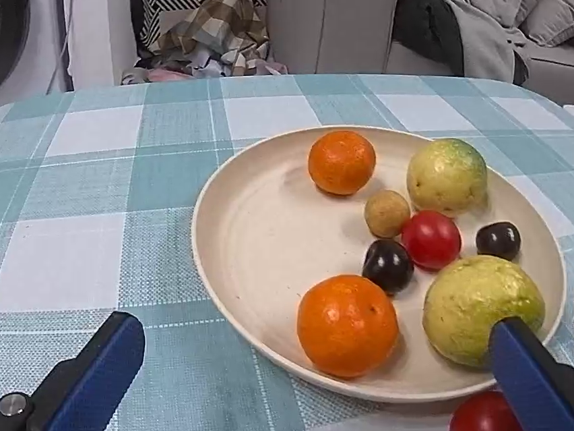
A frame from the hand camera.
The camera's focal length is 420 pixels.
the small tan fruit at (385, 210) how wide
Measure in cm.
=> 2.3 centimetres
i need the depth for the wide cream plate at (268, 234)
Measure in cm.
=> 22.3 centimetres
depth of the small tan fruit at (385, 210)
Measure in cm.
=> 21.6 centimetres
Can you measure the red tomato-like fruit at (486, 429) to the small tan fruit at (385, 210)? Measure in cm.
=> 12.4 centimetres
